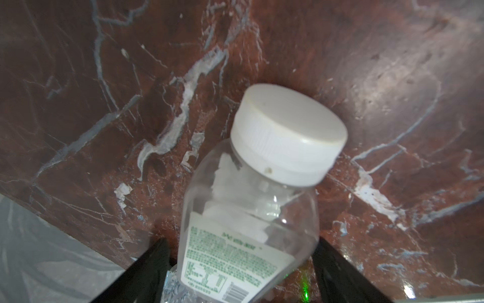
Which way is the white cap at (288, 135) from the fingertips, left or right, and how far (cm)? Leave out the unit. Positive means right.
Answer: 1.4
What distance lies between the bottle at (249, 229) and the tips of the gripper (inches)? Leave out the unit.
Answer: 1.1
